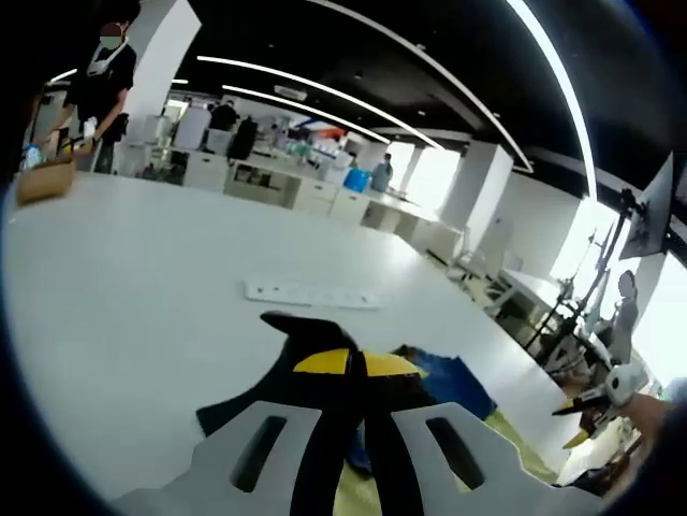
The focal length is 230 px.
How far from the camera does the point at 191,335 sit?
0.785 feet

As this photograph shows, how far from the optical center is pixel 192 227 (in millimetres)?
480

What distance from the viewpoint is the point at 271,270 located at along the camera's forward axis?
466mm

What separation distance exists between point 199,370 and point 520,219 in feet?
16.399

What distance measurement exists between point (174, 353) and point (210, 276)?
18.6 centimetres

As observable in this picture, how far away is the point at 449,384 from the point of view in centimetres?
32.5

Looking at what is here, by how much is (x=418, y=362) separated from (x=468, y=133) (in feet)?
16.291

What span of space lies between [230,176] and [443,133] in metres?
4.465

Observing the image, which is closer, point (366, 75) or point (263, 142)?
point (366, 75)

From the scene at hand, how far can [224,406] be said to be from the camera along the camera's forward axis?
0.584ft

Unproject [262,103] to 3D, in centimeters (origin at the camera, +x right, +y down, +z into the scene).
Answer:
(-240.5, -399.9, 471.2)

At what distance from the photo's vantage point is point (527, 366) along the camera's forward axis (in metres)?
0.443

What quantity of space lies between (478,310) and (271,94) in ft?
20.419

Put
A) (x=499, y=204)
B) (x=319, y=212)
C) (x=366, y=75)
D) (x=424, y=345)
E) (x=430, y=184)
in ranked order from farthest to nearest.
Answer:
(x=430, y=184) > (x=499, y=204) > (x=366, y=75) > (x=319, y=212) > (x=424, y=345)

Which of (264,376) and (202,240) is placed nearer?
(264,376)

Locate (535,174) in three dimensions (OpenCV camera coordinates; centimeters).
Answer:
(369.1, -163.4, 332.1)

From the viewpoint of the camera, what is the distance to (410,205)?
357.0 centimetres

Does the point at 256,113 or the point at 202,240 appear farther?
the point at 256,113

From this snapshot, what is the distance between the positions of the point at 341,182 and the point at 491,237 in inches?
139.08

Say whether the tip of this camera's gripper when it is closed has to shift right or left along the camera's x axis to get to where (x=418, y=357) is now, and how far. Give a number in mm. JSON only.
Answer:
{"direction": "right", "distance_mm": 118}

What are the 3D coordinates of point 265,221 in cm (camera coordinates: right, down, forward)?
(-28.5, -10.8, 69.9)

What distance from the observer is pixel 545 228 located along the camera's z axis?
3.157 meters

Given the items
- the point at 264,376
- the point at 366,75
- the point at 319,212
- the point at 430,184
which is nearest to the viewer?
the point at 264,376

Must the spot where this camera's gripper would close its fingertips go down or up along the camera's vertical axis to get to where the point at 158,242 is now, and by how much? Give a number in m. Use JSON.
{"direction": "up", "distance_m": 0.078}

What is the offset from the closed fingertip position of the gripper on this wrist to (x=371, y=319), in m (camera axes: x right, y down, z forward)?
(0.040, 0.078, 0.319)

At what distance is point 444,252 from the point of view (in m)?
3.405

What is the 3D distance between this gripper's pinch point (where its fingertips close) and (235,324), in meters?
0.251
